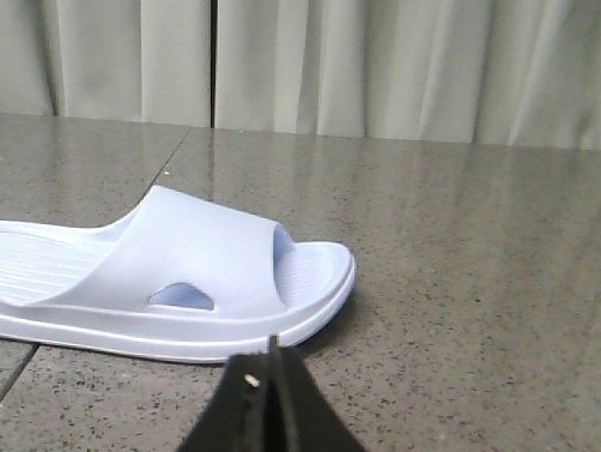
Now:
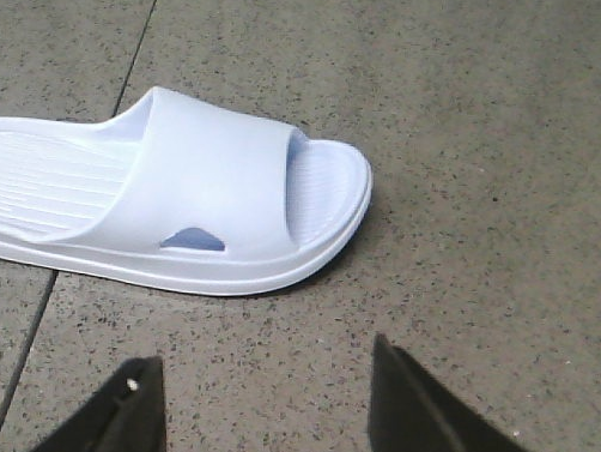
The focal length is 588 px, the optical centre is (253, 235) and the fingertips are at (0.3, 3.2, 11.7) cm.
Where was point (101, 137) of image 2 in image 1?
[97, 239]
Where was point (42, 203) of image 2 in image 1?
[31, 285]
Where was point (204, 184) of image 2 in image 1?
[194, 246]
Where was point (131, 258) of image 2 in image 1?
[116, 318]
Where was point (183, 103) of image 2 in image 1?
[177, 197]
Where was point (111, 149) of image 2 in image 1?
[106, 248]
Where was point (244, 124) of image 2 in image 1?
[233, 214]
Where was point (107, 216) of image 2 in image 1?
[96, 268]
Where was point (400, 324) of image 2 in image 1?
[399, 388]
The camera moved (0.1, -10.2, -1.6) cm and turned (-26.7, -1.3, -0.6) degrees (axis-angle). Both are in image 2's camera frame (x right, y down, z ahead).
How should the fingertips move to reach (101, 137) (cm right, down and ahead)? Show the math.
In image 1: (97, 239)
Lens distortion: small
With the camera's turn undone = (97, 239) rotated by (26.7, 1.3, 0.6) degrees = (96, -57)
Parallax in y = -57 − 137 = -194 px
Pixels from centre = -57 − 235 = -292 px
Depth = (focal length × move down − pixels from centre × move ahead) / parallax = (588 × (-10.2) − (-292) × (-1.6)) / (-194) = (-5997.6 − 467.2) / (-194) = -6464.8 / (-194) = 33.3 cm
Right of the camera = (x − centre x) × depth / focal length = (101 − 253) × 33.3 / 588 = -8.6 cm
Down from the camera = (y − centre y) × depth / focal length = (137 − 235) × 33.3 / 588 = -5.5 cm
Offset = (right, down, depth) − fingertips = (-8.6, -5.5, 33.3) − (0.3, 3.2, 11.7) = (-8.9, -8.7, 21.6) cm
If I closed now, would that point be between the fingertips? no
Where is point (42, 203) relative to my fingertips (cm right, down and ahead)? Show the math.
In image 1: (31, 285)
Lens distortion: small
With the camera's turn undone = (31, 285) rotated by (26.7, 1.3, 0.6) degrees = (32, -2)
Parallax in y = -2 − 203 = -205 px
Pixels from centre = -2 − 235 = -237 px
Depth = (focal length × move down − pixels from centre × move ahead) / parallax = (588 × (-10.2) − (-237) × (-1.6)) / (-205) = (-5997.6 − 379.2) / (-205) = -6376.8 / (-205) = 31.1 cm
Right of the camera = (x − centre x) × depth / focal length = (42 − 253) × 31.1 / 588 = -11.2 cm
Down from the camera = (y − centre y) × depth / focal length = (203 − 235) × 31.1 / 588 = -1.7 cm
Offset = (right, down, depth) − fingertips = (-11.2, -1.7, 31.1) − (0.3, 3.2, 11.7) = (-11.5, -4.9, 19.4) cm
If I closed now, would that point be between the fingertips? no
